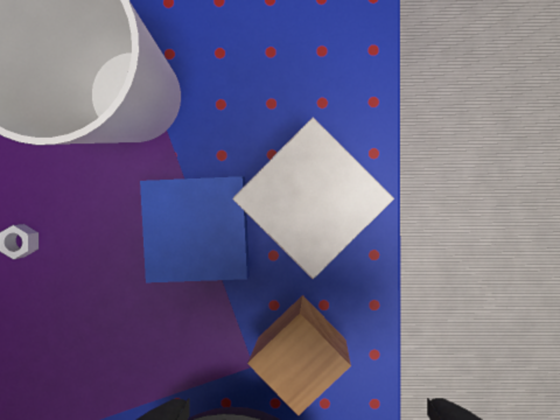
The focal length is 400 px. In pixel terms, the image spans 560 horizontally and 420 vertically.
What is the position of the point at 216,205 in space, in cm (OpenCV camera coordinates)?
(-4.0, -0.3, 26.2)

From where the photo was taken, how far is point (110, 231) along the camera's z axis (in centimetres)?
28.0

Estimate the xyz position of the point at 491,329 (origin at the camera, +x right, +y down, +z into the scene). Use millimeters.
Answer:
(590, 333, 1085)

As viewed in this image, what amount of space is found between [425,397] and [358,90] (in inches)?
43.40

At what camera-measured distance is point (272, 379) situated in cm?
23.1

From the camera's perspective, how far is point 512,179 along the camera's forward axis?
3.495 feet

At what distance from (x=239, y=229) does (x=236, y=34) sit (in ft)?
0.419

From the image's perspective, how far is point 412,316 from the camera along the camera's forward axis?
1105 mm

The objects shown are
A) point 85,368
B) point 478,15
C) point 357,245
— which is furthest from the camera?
point 478,15

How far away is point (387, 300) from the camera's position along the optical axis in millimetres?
264

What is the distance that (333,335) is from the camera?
0.249 meters

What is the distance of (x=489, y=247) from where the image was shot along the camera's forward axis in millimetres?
1078

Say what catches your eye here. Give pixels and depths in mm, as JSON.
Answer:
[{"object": "cup", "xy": [61, 70], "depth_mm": 247}, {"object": "block", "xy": [300, 355], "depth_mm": 229}, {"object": "nut", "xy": [11, 240], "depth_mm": 282}, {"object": "tile", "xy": [194, 230], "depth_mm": 264}]

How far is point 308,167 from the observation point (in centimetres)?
20.7

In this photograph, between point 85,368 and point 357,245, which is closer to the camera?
point 357,245

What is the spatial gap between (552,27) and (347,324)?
1.183 metres

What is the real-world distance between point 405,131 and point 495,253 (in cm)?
42.0
